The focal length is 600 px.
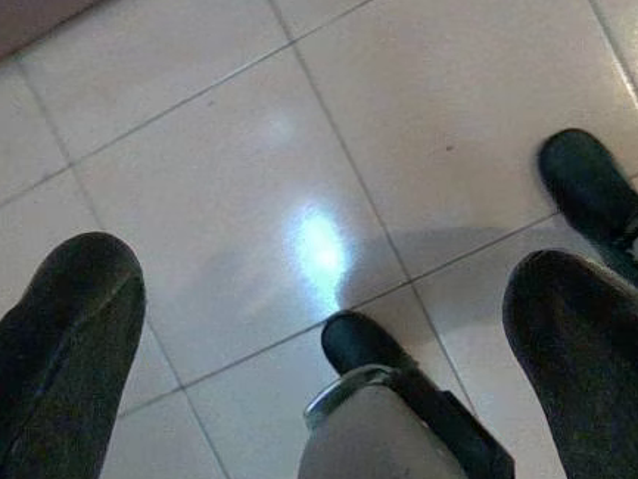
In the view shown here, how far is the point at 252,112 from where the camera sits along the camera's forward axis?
2.145 feet

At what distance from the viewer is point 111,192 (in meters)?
0.672

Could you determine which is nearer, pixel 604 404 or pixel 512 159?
pixel 604 404

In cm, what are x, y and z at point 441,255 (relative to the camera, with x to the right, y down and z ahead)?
(13.2, 1.8, 65.2)

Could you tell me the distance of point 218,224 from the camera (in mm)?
669

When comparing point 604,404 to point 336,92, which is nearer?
point 604,404

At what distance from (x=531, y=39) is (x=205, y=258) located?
0.423 m

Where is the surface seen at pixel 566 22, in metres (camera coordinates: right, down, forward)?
(0.254, -0.223, 0.624)

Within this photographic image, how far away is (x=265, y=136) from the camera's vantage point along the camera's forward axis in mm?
655

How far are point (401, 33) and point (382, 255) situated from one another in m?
0.239

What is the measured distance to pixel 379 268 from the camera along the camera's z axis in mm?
658

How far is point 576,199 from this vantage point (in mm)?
618

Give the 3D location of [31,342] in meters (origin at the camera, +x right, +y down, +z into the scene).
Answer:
(-0.034, 0.012, 0.068)

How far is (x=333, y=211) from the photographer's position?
65.8cm

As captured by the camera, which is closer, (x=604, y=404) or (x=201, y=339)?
(x=604, y=404)

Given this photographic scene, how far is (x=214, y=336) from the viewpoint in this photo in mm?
678

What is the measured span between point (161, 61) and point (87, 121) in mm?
111

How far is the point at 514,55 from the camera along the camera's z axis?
2.068ft

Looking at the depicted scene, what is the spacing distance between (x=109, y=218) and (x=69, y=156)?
0.281ft

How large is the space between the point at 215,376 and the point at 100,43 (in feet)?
1.325

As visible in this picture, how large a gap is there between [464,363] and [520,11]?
379 millimetres
